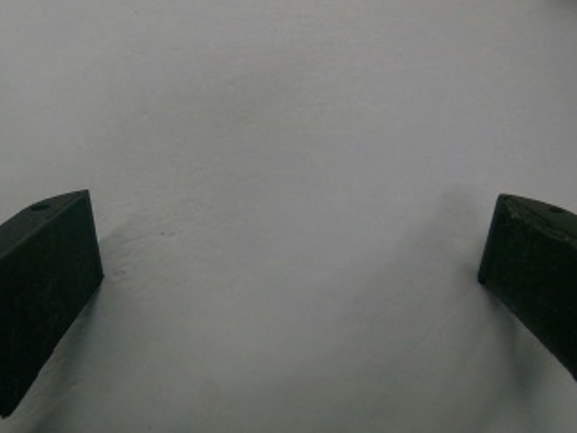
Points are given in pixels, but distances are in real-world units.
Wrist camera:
distance from pixel x=365, y=363 to pixel x=543, y=412 is roughly 4 centimeters
The z-distance from the camera to pixel x=365, y=363 is 9 centimeters.
The estimated distance from pixel x=116, y=336 to pixel x=336, y=249 is 6 centimeters.
Weighing pixel x=116, y=336 against pixel x=422, y=208 for camera distance, the nearer is pixel x=116, y=336.
In this photo, of pixel x=40, y=367 and pixel x=336, y=249, the more distant one is pixel x=336, y=249.
distance from pixel x=40, y=367 to pixel x=186, y=197 is roughly 5 centimeters
As far as I can tell, pixel x=186, y=197 is 10 centimeters from the camera.
